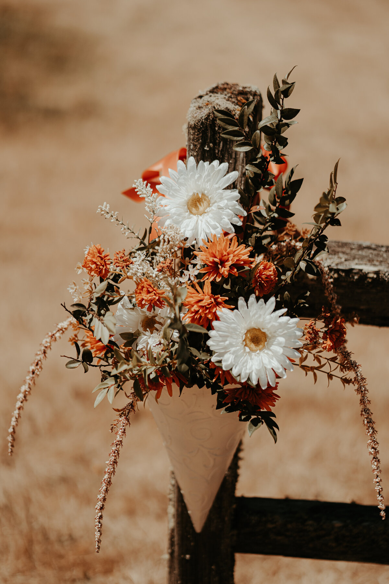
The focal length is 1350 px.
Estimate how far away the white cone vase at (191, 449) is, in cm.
166.0
